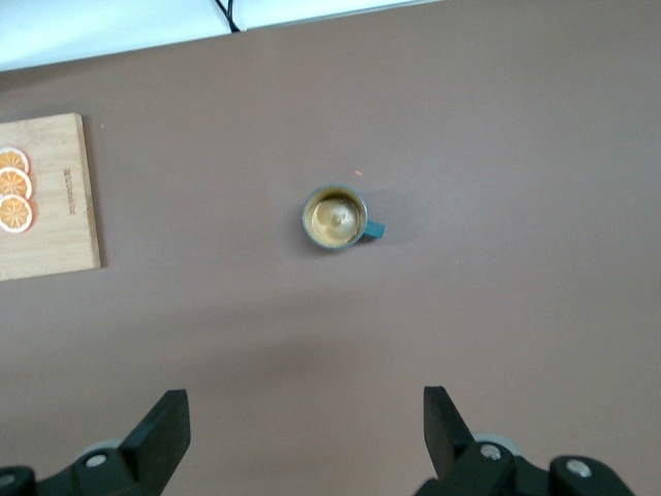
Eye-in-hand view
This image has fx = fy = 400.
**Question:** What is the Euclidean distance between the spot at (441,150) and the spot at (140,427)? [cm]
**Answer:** Around 55.1 cm.

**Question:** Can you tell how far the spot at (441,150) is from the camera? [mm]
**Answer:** The depth is 586 mm.

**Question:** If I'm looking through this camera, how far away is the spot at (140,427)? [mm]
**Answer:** Depth: 121 mm.

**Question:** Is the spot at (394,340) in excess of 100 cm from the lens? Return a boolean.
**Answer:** False

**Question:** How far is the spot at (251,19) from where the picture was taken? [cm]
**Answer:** It's about 59.7 cm away.

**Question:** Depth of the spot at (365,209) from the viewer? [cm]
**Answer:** It's about 55.4 cm away.

